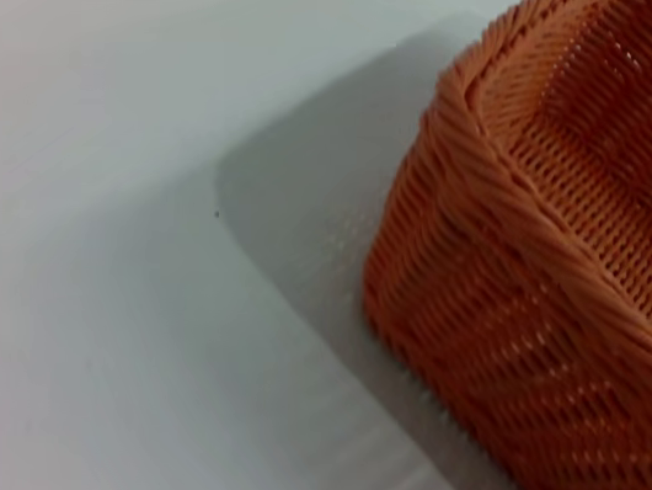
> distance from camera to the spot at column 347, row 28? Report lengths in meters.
0.378 meters.
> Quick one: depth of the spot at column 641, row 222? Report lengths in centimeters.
Estimated at 42.4 centimeters.
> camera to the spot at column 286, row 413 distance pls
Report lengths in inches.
9.5 inches.
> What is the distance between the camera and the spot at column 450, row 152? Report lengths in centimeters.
About 20.6 centimeters from the camera.
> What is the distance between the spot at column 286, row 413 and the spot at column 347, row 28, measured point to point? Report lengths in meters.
Best guess: 0.214 meters.
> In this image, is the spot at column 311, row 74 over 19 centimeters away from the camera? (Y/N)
Y
